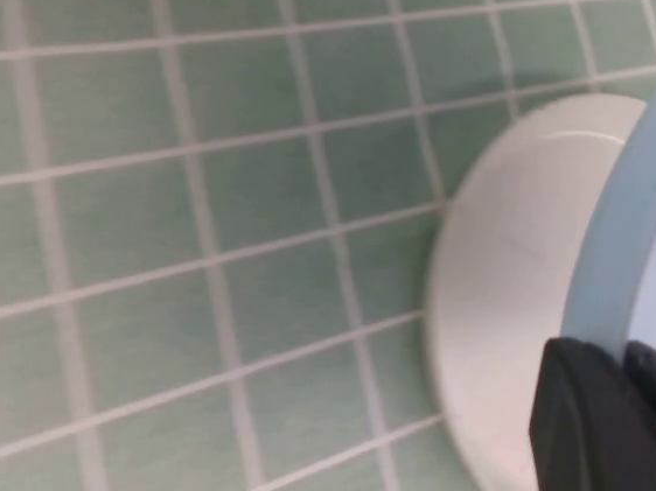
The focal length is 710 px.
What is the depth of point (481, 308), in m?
0.28
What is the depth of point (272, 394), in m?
0.25
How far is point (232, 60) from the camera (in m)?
0.28
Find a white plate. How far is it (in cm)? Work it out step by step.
Position in the image: (509, 280)
Opposite edges: (461, 457), (561, 100)
Apparent size = √((561 − 461)² + (457 − 100)²) = 371 px
Real size ≈ 15.5 cm
Distance = focal length × real size ÷ apparent size = 710 × 15.5 ÷ 371 = 29.7 cm
